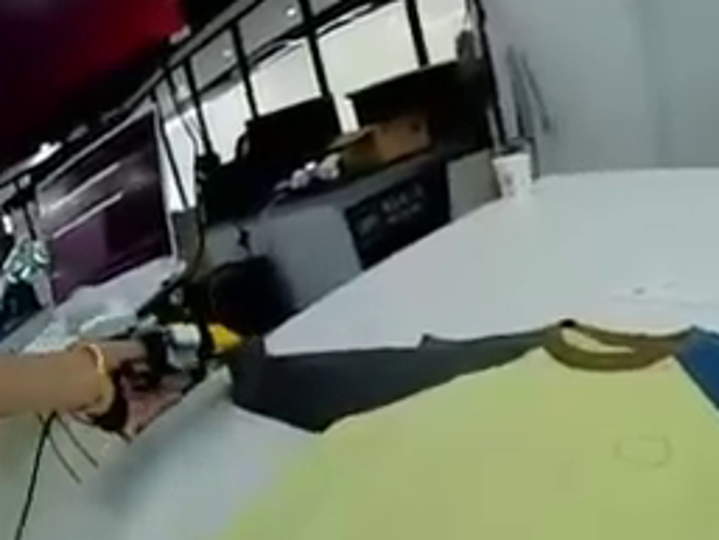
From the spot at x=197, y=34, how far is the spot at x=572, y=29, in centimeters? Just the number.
400.4
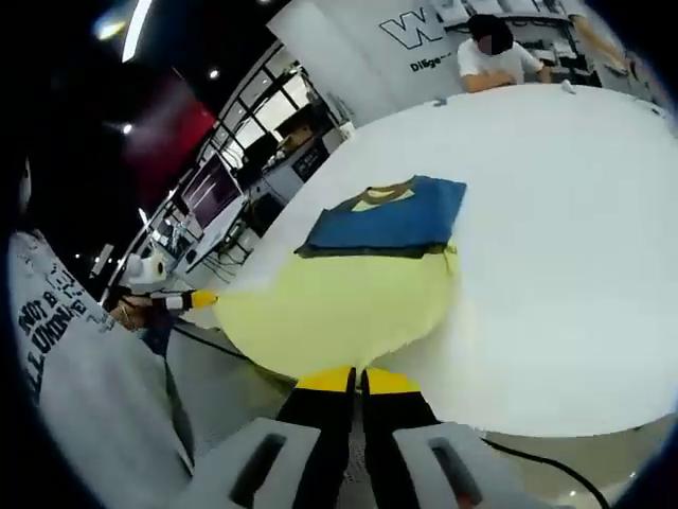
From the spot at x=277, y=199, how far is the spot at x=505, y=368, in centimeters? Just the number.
281.9
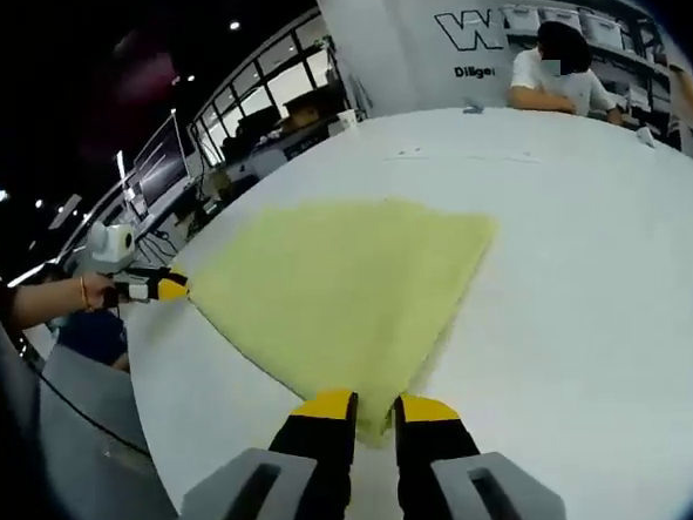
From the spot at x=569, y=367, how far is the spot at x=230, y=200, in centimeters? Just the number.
287.2
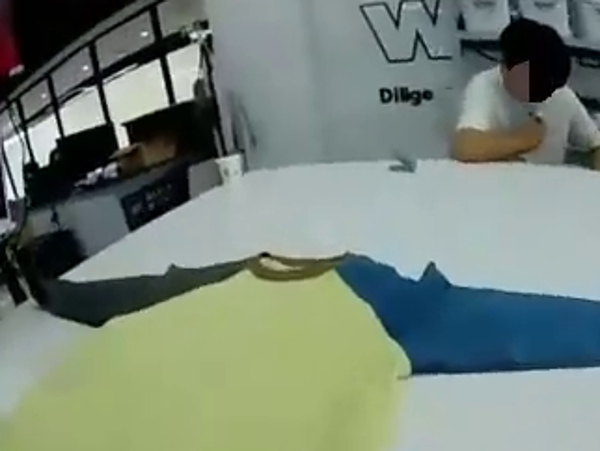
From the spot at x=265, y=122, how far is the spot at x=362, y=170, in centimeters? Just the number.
187.4
